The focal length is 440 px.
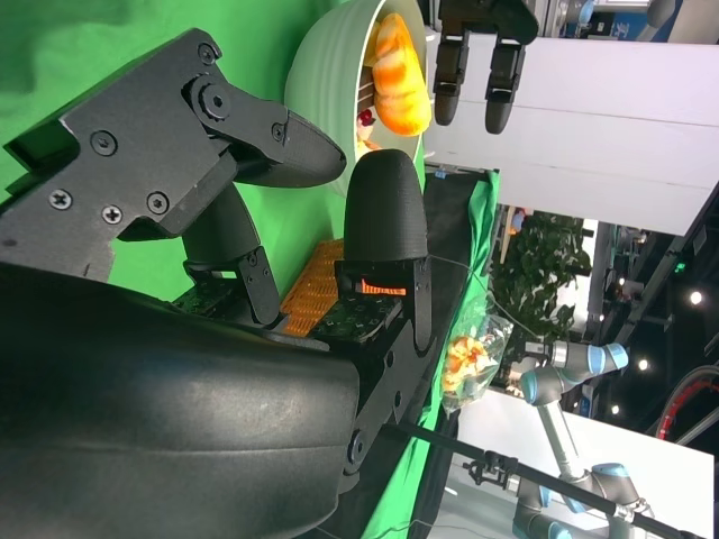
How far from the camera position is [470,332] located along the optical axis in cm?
113.5

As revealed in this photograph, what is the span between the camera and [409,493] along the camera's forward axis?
994 mm

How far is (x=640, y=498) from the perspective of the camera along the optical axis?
1475 mm

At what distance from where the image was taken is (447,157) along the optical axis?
2.871m

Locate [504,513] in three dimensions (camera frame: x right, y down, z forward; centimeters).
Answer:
(48.7, 85.2, 150.1)

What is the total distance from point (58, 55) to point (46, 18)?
1.6cm

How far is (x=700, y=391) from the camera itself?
4624 millimetres

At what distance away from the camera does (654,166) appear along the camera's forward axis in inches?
91.61

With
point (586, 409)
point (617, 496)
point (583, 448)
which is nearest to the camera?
point (617, 496)

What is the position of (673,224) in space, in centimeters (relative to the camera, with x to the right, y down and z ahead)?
(183.9, -26.5, 257.2)

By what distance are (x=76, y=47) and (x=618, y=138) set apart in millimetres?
2617

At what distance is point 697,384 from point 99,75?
5837mm

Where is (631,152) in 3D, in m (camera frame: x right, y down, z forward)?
(1.433, -0.624, 2.318)

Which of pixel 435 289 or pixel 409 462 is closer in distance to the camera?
pixel 409 462

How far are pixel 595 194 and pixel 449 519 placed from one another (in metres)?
2.039

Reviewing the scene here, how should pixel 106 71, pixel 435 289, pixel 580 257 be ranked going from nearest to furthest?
pixel 106 71 → pixel 435 289 → pixel 580 257

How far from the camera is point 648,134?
2204 millimetres

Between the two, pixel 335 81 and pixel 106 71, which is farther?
pixel 335 81

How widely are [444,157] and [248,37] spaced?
105.36 inches

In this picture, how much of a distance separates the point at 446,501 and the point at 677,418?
15.106 ft

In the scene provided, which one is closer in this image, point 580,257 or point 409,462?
point 409,462

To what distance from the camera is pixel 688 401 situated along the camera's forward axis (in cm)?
471.9

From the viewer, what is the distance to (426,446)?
1.072 meters
